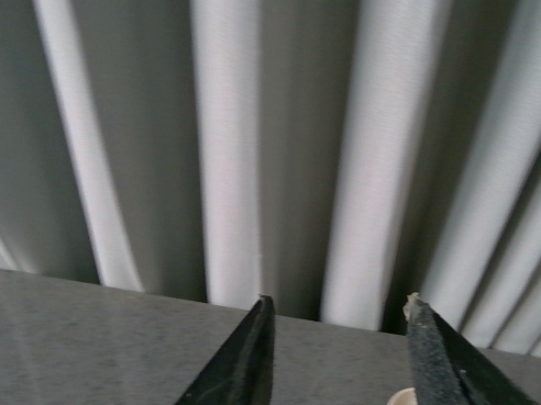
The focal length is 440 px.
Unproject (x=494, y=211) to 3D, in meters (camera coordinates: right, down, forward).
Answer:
(0.191, 0.007, 0.361)

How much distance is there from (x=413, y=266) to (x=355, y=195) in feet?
0.411

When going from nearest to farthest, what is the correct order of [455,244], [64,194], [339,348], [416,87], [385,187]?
[416,87]
[385,187]
[455,244]
[339,348]
[64,194]

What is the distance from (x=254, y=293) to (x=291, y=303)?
0.192 ft

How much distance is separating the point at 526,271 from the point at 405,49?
0.773 ft

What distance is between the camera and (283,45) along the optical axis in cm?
34.1

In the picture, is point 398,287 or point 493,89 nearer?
point 493,89

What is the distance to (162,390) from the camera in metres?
0.403

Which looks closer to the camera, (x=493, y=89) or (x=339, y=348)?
(x=493, y=89)

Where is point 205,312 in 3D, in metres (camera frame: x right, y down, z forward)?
(-0.073, 0.125, 0.498)

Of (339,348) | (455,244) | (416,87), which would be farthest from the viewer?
(339,348)

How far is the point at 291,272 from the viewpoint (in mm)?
488

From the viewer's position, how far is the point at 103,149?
402mm

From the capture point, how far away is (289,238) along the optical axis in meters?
0.459

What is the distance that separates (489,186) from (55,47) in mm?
369

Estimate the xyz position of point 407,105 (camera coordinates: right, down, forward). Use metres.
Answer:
(0.105, -0.074, 0.332)

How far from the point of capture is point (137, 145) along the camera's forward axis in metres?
0.420

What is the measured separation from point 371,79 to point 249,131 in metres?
0.106

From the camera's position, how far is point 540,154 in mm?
341

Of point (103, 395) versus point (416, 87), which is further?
point (103, 395)

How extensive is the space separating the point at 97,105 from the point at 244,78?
132 millimetres

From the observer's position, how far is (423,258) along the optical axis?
44.4cm

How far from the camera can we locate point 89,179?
43.3cm
